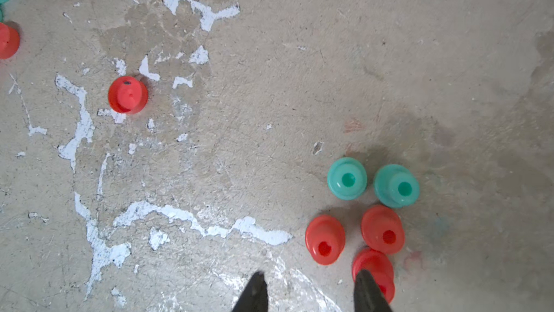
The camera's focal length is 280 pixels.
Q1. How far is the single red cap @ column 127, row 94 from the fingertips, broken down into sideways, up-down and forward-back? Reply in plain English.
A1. 13.9 centimetres left, 1.7 centimetres up and 13.5 centimetres forward in the gripper frame.

